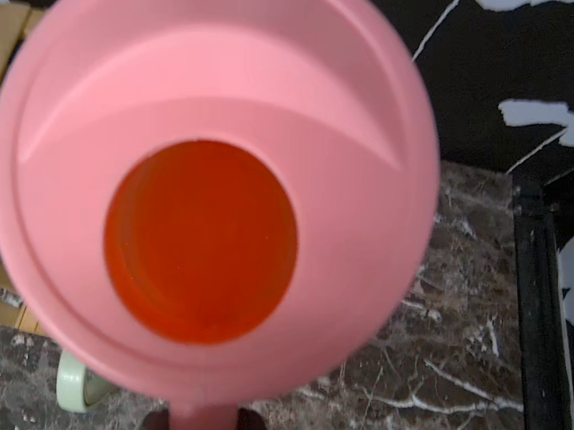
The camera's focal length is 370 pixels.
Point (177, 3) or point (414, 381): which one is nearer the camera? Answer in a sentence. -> Comparing point (177, 3) with point (414, 381), the nearer to the camera is point (177, 3).
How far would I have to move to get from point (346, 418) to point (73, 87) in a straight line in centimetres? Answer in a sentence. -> The direct distance between point (346, 418) and point (73, 87) works out to 47.9 centimetres.
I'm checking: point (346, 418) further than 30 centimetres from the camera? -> Yep
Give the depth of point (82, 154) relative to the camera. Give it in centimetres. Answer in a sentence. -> The distance from the camera to point (82, 154) is 6.3 centimetres.
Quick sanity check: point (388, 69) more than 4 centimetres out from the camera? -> Yep
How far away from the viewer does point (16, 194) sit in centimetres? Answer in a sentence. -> Seen from the camera, point (16, 194) lies at a depth of 5.8 centimetres.
